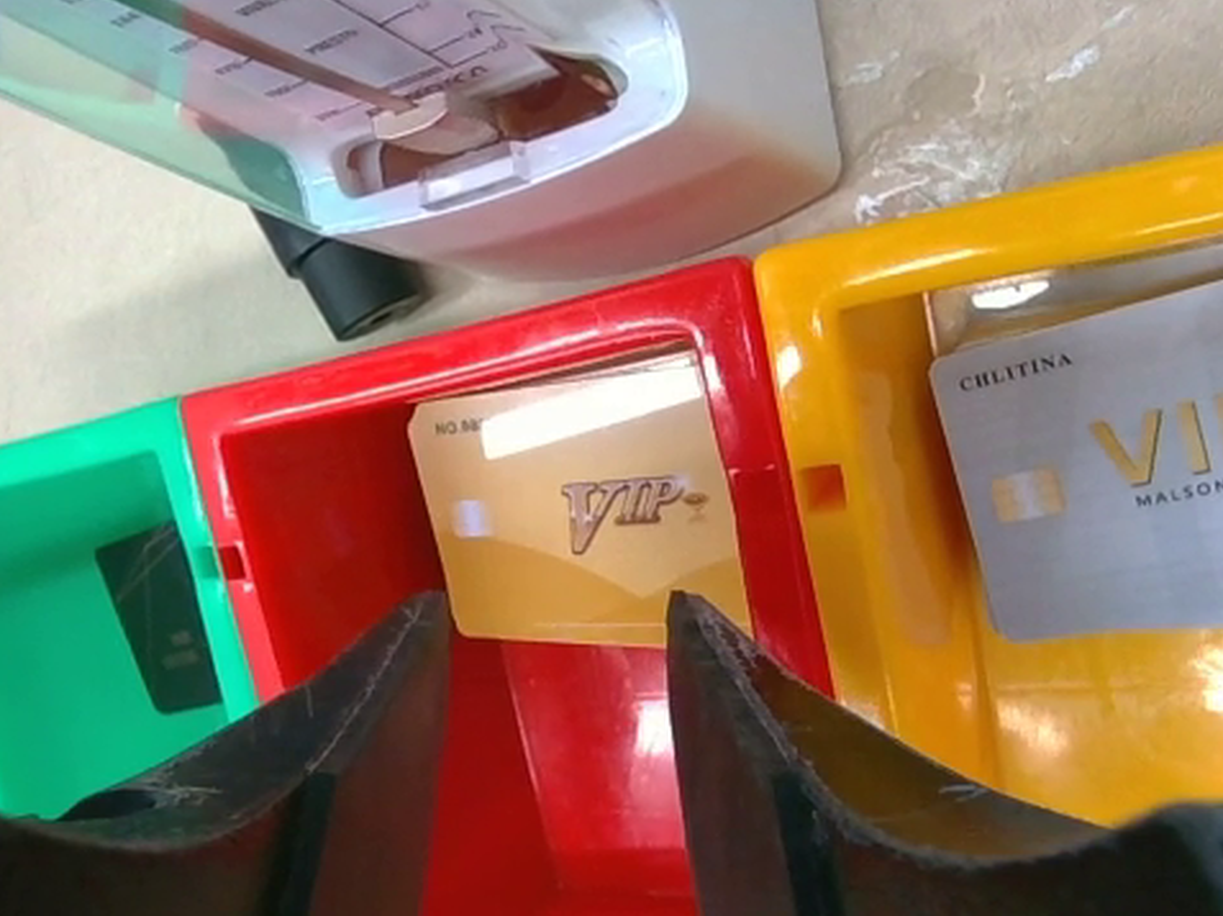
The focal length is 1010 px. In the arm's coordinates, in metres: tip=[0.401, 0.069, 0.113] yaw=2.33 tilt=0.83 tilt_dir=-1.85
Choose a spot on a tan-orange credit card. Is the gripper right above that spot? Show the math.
Tan-orange credit card: at (578, 491)
Going straight down, the gripper lands at: (708, 532)
Error right in the picture ~ -0.029 m
Error up in the picture ~ 0.006 m
Picture right, in the arm's axes = (cos(yaw), sin(yaw)) = (cos(2.33), sin(2.33)) = (-0.688, 0.725)
Picture up, in the arm's axes = (-sin(yaw), cos(yaw)) = (-0.725, -0.688)
Move = error right * picture right + error up * picture up = -0.029 * (-0.688, 0.725) + 0.006 * (-0.725, -0.688) = (0.016, -0.025) m
Target = tip + move = (0.401, 0.069) + (0.016, -0.025) = (0.417, 0.044) m
Distance to move = sqrt(0.016**2 + (-0.025)**2) = 0.030 m
Lined up (within 0.02 m)? 0.030 >= 0.02, so no
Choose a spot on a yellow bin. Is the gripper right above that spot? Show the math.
Yellow bin: at (1090, 724)
Going straight down, the gripper lands at: (708, 532)
Error right in the picture ~ 0.072 m
Error up in the picture ~ -0.038 m
Picture right, in the arm's axes = (cos(yaw), sin(yaw)) = (cos(2.33), sin(2.33)) = (-0.688, 0.725)
Picture up, in the arm's axes = (-sin(yaw), cos(yaw)) = (-0.725, -0.688)
Move = error right * picture right + error up * picture up = 0.072 * (-0.688, 0.725) + (-0.038) * (-0.725, -0.688) = (-0.022, 0.078) m
Target = tip + move = (0.401, 0.069) + (-0.022, 0.078) = (0.379, 0.147) m
Distance to move = sqrt((-0.022)**2 + 0.078**2) = 0.081 m
Lined up (within 0.02 m)? 0.081 >= 0.02, so no
